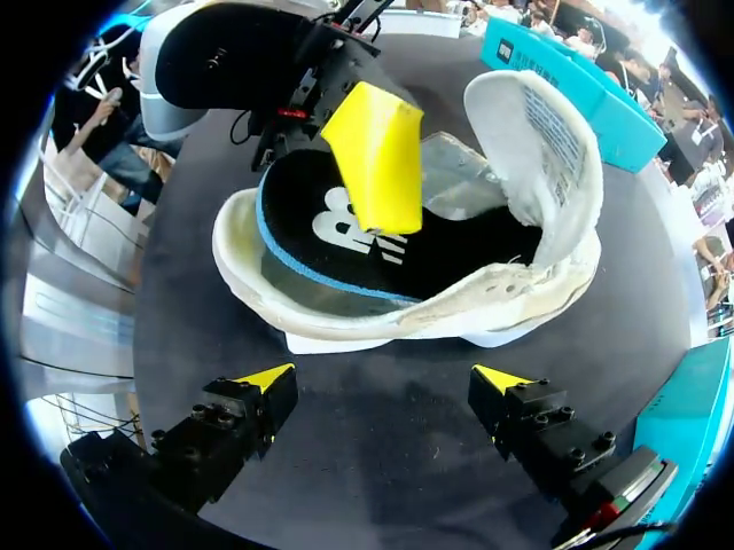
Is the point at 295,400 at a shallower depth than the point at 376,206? no
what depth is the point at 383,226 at approx. 7 centimetres
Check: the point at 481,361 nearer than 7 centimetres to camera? no
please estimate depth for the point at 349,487 approx. 15 centimetres
